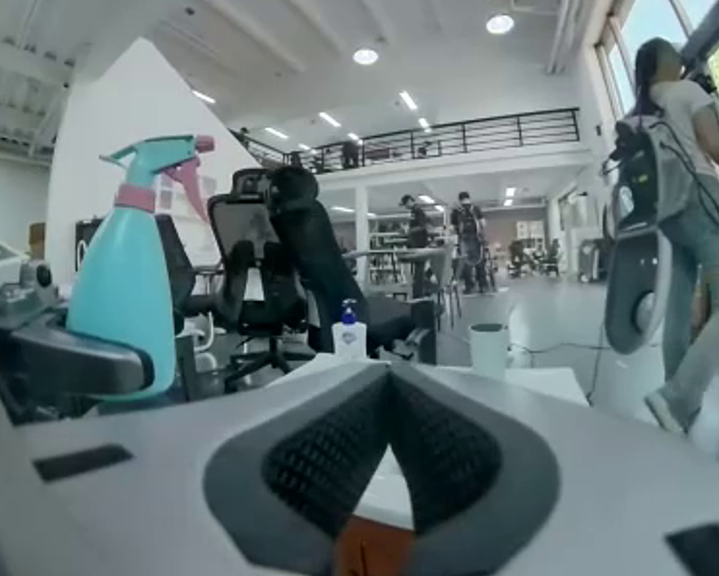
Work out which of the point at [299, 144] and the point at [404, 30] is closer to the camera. The point at [404, 30]
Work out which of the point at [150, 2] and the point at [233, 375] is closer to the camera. The point at [233, 375]
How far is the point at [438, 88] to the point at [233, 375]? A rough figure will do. 6.8 m
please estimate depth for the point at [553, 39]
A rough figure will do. 3.9 m
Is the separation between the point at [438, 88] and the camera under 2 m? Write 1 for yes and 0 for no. 0
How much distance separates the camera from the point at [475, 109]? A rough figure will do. 5.3 m
